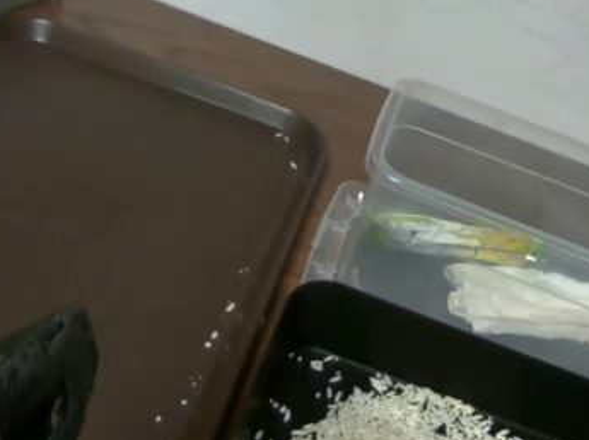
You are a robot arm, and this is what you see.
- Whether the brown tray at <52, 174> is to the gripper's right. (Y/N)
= N
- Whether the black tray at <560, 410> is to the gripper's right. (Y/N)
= Y
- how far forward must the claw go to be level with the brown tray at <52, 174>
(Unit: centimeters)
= 22.9
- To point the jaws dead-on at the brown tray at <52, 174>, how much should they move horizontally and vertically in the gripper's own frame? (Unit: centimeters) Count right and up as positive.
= -19.1, -8.1
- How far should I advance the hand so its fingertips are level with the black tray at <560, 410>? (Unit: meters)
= 0.137
